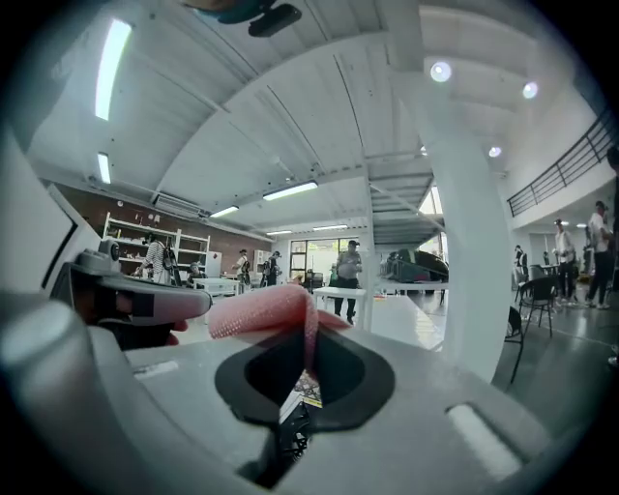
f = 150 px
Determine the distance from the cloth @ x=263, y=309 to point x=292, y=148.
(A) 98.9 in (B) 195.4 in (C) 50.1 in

A

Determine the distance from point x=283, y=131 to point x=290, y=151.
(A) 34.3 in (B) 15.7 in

B

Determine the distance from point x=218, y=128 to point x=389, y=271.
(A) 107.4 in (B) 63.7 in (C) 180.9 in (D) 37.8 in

A

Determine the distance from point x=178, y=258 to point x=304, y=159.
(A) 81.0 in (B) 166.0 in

B

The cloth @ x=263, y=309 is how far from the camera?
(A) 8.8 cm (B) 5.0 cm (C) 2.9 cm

A

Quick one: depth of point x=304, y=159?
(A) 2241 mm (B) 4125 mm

A

